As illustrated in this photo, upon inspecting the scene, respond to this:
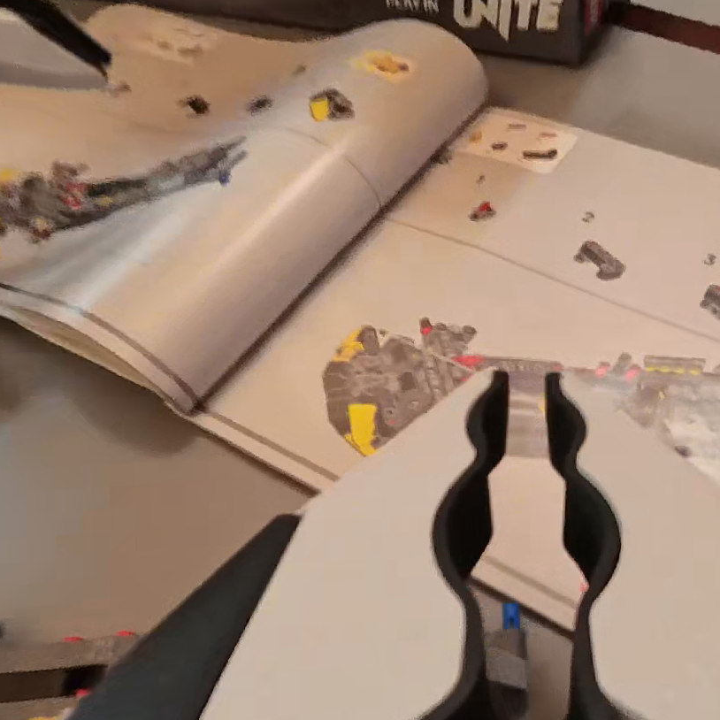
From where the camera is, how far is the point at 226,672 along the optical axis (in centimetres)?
7.6

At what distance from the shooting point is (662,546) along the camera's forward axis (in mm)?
81

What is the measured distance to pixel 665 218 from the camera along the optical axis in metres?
0.263

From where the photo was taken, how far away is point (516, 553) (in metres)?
0.199

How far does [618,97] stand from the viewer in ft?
1.052

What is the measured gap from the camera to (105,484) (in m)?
0.269

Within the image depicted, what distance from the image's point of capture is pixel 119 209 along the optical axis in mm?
346

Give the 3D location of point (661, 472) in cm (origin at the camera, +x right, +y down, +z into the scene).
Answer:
(4.4, 1.6, 9.4)

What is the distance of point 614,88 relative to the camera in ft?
1.068

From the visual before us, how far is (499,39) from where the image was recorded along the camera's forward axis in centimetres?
35.6
